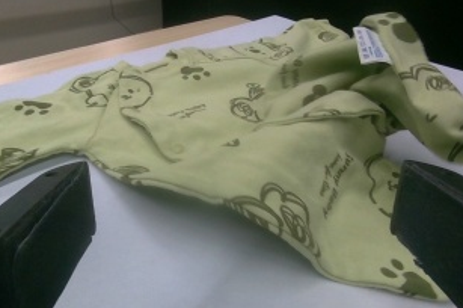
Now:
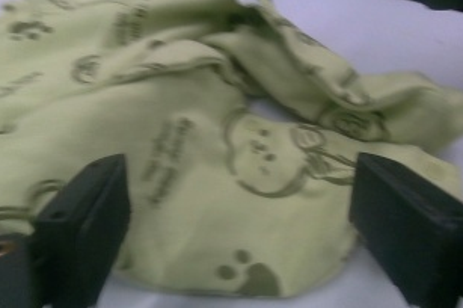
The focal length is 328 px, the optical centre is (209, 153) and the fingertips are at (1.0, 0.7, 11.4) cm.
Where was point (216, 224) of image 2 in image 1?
[369, 238]
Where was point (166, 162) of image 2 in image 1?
[333, 184]
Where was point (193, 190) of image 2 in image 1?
[351, 210]
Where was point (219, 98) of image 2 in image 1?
[367, 142]
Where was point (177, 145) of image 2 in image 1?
[339, 173]
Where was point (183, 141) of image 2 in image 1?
[343, 170]
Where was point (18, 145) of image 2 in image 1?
[247, 155]
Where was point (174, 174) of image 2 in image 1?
[336, 194]
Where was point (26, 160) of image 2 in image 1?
[256, 167]
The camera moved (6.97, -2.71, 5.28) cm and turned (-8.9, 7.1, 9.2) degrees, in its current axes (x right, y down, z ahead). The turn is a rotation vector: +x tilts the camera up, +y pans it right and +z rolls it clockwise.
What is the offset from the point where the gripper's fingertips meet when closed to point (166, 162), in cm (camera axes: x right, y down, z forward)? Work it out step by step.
Same point in image 1: (333, 184)
Lens distortion: small
Corrected for the turn = (333, 184) rotated by (8.9, -7.1, -9.2) degrees = (288, 117)
Disparity in x = 288 - 166 = 122 px
Pixels from centre = 288 - 209 = 79 px
Depth = (focal length · move right - pixels from centre · move ahead) / disparity = (328 · 6.97 - 79 · 5.28) / 122 = (2286.16 - 417.12) / 122 = 1869.04 / 122 = 15.3 cm
Right of the camera = (x - centre x) · depth / focal length = (166 - 209) · 15.3 / 328 = -2.0 cm
Down from the camera = (y - centre y) · depth / focal length = (162 - 153) · 15.3 / 328 = 0.4 cm
Offset = (right, down, depth) - fingertips = (-2.0, 0.4, 15.3) - (1.0, 0.7, 11.4) = (-3.0, -0.3, 3.9) cm
Between the fingers? no
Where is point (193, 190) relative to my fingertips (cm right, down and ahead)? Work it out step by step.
Same point in image 1: (351, 210)
Lens distortion: small
Corrected for the turn = (351, 210) rotated by (8.9, -7.1, -9.2) degrees = (307, 138)
Disparity in x = 307 - 193 = 114 px
Pixels from centre = 307 - 209 = 98 px
Depth = (focal length · move right - pixels from centre · move ahead) / disparity = (328 · 6.97 - 98 · 5.28) / 114 = (2286.16 - 517.44) / 114 = 1768.72 / 114 = 15.5 cm
Right of the camera = (x - centre x) · depth / focal length = (193 - 209) · 15.5 / 328 = -0.8 cm
Down from the camera = (y - centre y) · depth / focal length = (190 - 153) · 15.5 / 328 = 1.7 cm
Offset = (right, down, depth) - fingertips = (-0.8, 1.7, 15.5) - (1.0, 0.7, 11.4) = (-1.8, 1.0, 4.1) cm
Between the fingers? no
